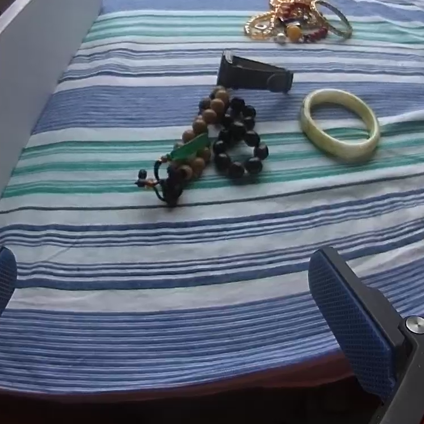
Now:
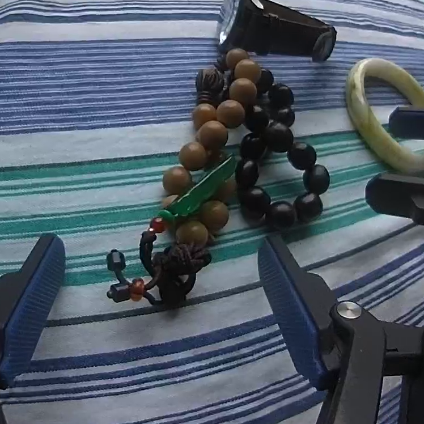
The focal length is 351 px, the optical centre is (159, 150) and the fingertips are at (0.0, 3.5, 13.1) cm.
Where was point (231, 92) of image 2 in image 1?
[211, 106]
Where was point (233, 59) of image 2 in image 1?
[216, 91]
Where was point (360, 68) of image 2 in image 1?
[310, 95]
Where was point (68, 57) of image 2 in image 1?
[132, 94]
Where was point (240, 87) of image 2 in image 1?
[214, 103]
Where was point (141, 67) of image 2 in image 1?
[171, 100]
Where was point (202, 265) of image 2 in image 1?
[187, 184]
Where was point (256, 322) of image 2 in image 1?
[216, 220]
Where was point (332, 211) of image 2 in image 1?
[275, 172]
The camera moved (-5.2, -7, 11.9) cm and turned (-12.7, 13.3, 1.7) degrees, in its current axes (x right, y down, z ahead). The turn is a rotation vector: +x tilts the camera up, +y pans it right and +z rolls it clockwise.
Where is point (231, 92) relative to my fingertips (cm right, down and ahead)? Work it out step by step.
Match in image 1: (211, 106)
Lens distortion: small
With the camera's turn undone = (211, 106) rotated by (12.7, -13.3, -1.7) degrees = (127, 23)
Shift in x = 127 - 231 = -104 px
Pixels from centre = 127 - 159 = -32 px
Depth = (focal length × move right - pixels from centre × move ahead) / shift = (351 × (-5.2) - (-32) × 11.9) / (-104) = (-1825.2 - (-380.8)) / (-104) = -1444.4 / (-104) = 13.9 cm
Right of the camera = (x - centre x) × depth / focal length = (231 - 159) × 13.9 / 351 = 2.9 cm
Down from the camera = (y - centre y) × depth / focal length = (92 - 150) × 13.9 / 351 = -2.3 cm
Offset = (right, down, depth) - fingertips = (2.9, -2.3, 13.9) - (0.0, 3.5, 13.1) = (2.9, -5.8, 0.8) cm
Between the fingers? no
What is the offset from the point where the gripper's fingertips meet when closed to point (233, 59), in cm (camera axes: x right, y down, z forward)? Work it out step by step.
Match in image 1: (216, 91)
Lens distortion: small
With the camera's turn undone = (216, 91) rotated by (12.7, -13.3, -1.7) degrees = (132, 7)
Shift in x = 132 - 233 = -101 px
Pixels from centre = 132 - 159 = -27 px
Depth = (focal length × move right - pixels from centre × move ahead) / shift = (351 × (-5.2) - (-27) × 11.9) / (-101) = (-1825.2 - (-321.3)) / (-101) = -1503.9 / (-101) = 14.9 cm
Right of the camera ≈ 3.3 cm
Down from the camera ≈ -4.0 cm
Offset = (right, down, depth) - fingertips = (3.3, -4.0, 14.9) - (0.0, 3.5, 13.1) = (3.3, -7.5, 1.8) cm
Between the fingers? no
